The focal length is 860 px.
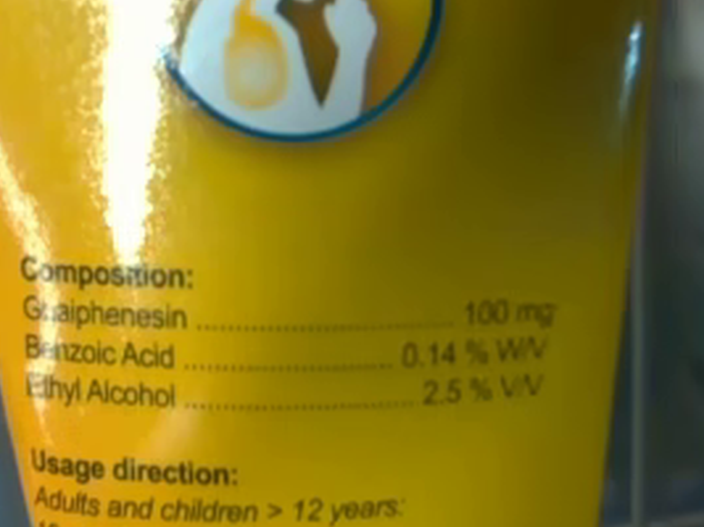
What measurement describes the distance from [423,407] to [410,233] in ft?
0.037

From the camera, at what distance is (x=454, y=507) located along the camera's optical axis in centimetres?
5.6

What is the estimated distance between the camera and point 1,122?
0.180 feet

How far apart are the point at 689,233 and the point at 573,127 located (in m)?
0.175

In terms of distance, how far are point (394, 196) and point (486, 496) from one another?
0.069 ft

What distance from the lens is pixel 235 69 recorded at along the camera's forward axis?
0.171 feet

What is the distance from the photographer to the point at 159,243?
5.3 cm

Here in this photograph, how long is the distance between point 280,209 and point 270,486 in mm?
18

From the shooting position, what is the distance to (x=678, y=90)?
0.210 m

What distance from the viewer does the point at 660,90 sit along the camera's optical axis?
0.209 m

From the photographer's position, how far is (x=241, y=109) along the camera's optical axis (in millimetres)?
52

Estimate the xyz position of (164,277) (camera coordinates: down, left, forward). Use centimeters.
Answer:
(0.1, 1.2, 5.3)

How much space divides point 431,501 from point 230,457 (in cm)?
1.3

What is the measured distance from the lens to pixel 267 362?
54 millimetres

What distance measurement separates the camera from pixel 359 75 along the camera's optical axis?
0.053 meters

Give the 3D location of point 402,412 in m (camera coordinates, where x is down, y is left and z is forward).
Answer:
(0.010, -0.003, 0.055)

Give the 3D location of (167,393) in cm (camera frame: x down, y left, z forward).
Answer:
(0.8, 1.2, 5.4)

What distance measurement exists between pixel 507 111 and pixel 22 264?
0.033 metres
